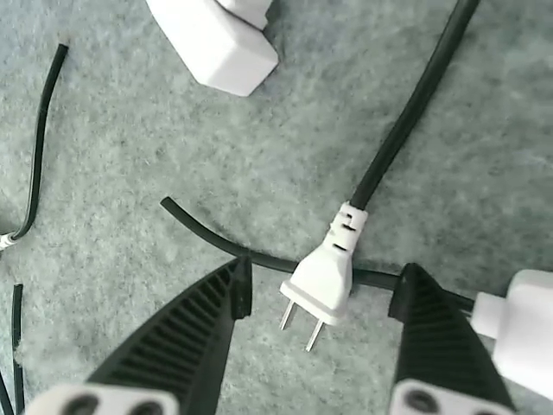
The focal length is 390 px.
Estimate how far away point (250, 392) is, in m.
0.172
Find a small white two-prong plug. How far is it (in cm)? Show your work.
Location: (321, 278)
Endpoints: (305, 257), (349, 291)
Apparent size = √((349 − 305)² + (291 − 257)²) = 56 px
Real size ≈ 1.9 cm
Depth = focal length × real size / apparent size = 390 × 1.9 / 56 = 13.2 cm
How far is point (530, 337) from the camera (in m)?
0.100
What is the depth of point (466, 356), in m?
0.086
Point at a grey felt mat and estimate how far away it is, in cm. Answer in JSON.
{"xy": [130, 156], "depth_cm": 19.1}
